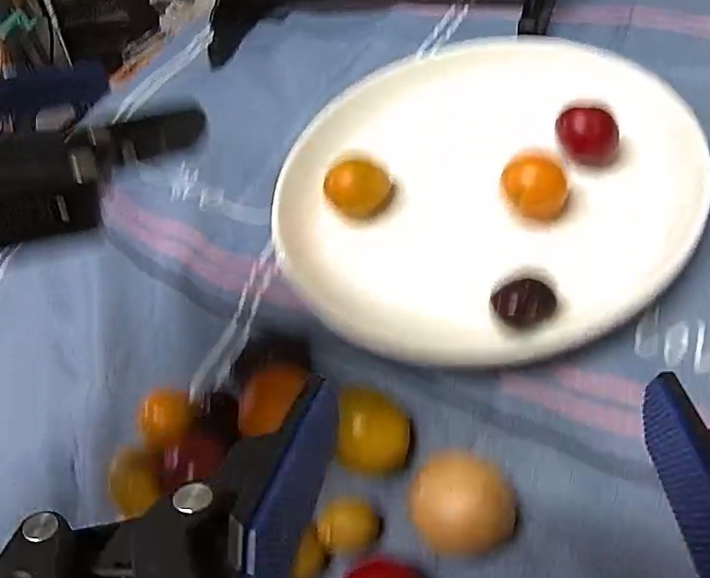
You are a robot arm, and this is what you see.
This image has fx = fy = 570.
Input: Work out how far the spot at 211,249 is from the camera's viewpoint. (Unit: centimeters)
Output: 38 cm
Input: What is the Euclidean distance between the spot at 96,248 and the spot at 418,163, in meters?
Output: 0.27 m
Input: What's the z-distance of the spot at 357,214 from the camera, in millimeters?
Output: 331 mm
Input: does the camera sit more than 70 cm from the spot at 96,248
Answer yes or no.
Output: No
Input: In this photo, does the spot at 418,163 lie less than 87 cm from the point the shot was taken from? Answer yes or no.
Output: Yes
